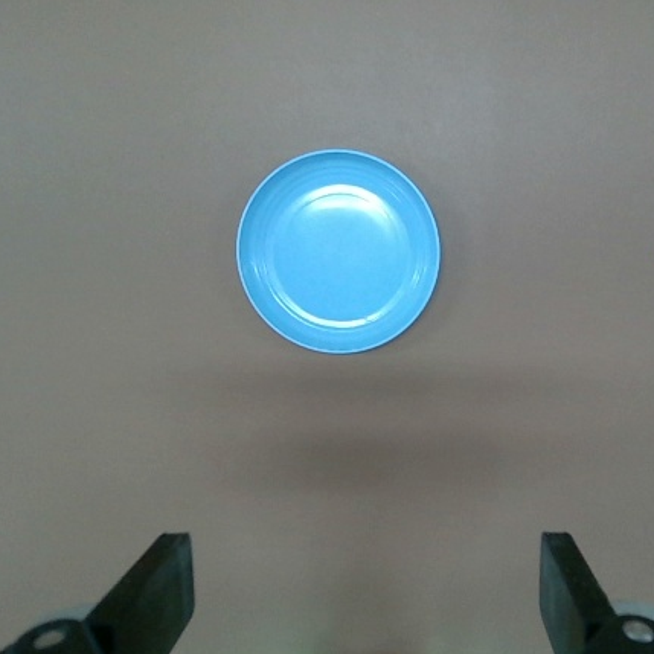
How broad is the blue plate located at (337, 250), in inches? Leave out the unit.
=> 7.8
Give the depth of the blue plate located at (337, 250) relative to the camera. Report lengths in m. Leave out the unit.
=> 0.591
